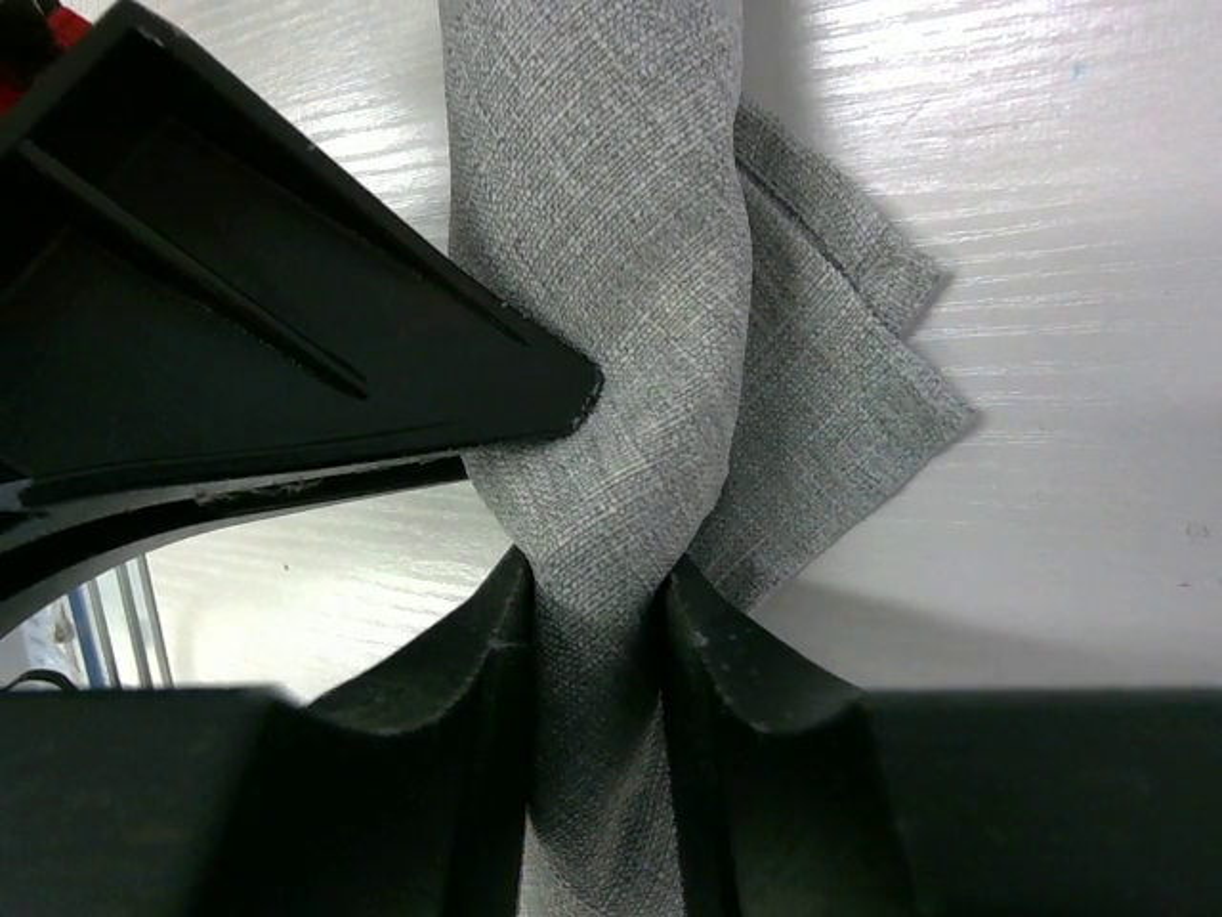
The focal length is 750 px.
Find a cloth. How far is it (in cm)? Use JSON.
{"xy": [652, 218], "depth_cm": 10.8}
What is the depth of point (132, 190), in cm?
10.2
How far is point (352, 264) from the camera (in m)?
0.110
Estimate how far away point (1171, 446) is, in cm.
10.3
